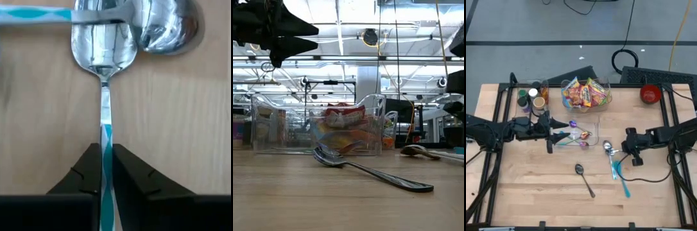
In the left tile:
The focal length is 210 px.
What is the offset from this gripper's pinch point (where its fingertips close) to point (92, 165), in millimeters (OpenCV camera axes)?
(-3, 0, -33)

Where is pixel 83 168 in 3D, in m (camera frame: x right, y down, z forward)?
(-0.012, 0.019, 0.074)

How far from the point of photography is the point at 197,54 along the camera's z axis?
0.437 ft

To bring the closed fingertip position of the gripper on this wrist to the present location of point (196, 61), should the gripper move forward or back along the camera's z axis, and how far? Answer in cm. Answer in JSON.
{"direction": "forward", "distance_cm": 2.3}

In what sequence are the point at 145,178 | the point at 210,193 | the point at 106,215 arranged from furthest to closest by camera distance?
the point at 210,193
the point at 106,215
the point at 145,178

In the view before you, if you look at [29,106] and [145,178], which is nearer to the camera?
[145,178]

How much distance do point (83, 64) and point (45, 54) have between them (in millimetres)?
23

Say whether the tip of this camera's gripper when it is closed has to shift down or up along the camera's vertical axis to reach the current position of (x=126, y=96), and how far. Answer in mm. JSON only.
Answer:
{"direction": "up", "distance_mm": 29}

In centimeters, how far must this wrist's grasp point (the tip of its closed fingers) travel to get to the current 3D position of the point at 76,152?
1.5

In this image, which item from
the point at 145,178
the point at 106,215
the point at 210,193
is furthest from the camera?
the point at 210,193

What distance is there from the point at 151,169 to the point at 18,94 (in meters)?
0.076

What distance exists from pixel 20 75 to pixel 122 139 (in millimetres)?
66

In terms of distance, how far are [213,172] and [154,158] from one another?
0.035 metres

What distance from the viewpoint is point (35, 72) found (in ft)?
0.354

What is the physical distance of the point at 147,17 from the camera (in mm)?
116

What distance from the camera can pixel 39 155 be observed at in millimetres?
102

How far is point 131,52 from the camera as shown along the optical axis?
11.7cm

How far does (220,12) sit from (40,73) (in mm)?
120

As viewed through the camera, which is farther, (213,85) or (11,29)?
(213,85)

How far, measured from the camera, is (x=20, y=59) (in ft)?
0.351

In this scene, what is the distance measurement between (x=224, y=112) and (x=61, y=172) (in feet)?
0.328

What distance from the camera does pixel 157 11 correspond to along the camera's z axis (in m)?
0.117

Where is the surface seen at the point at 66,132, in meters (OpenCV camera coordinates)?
(-0.026, 0.009, 0.107)

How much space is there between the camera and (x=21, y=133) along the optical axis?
102 millimetres

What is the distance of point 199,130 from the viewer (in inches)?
4.95

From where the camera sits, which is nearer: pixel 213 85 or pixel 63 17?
pixel 63 17

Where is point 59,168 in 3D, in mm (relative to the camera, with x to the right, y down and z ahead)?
(-29, 27, 104)
